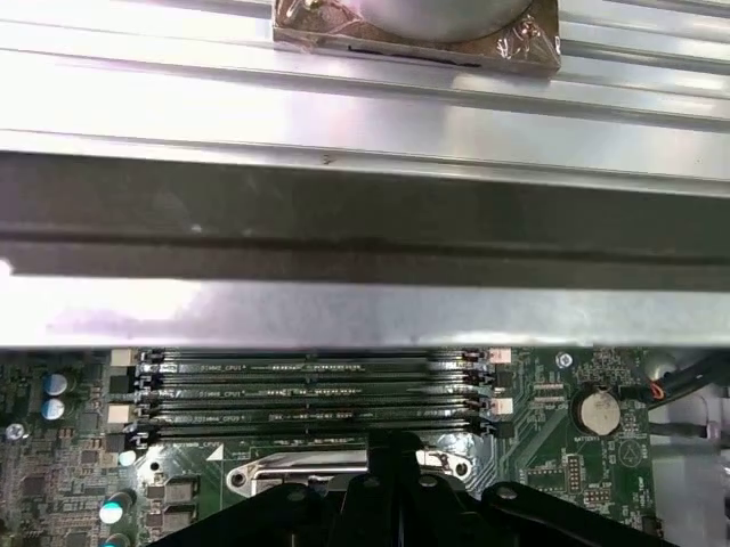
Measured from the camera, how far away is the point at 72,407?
6.85 inches

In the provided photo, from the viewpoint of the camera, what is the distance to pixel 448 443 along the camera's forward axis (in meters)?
0.20

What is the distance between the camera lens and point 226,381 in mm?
184

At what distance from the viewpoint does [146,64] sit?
8.69 inches

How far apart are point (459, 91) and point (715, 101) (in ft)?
0.55

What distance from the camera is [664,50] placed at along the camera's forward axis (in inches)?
10.90

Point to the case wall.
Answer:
(343, 228)

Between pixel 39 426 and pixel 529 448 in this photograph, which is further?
pixel 529 448

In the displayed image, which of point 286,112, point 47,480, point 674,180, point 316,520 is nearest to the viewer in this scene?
point 316,520

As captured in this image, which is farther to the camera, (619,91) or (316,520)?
(619,91)

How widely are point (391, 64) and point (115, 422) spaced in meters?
0.21

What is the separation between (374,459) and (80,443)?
0.12 metres

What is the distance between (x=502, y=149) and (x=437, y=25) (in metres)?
0.07

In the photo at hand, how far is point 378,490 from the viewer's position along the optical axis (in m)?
0.11

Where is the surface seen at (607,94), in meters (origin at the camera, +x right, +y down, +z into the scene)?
(0.145, -0.110, 0.266)

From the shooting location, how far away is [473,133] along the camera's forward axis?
0.815ft

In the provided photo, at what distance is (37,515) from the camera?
0.17 meters

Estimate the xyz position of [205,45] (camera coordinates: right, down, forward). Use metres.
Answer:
(-0.079, -0.119, 0.228)
